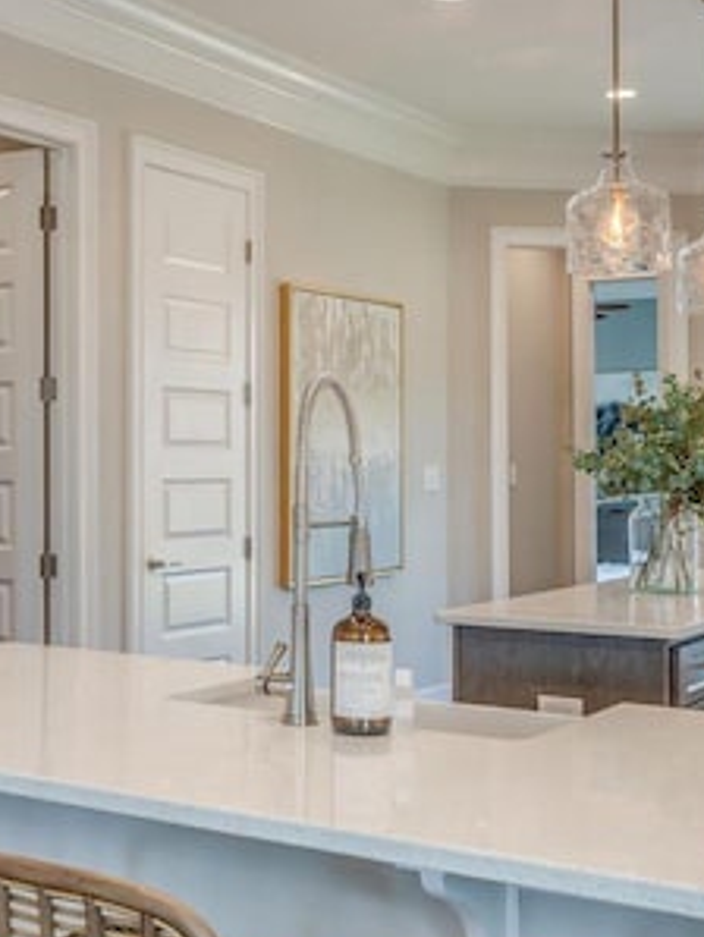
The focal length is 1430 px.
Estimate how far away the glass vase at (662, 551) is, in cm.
418.0
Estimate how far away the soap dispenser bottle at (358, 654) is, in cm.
198.1
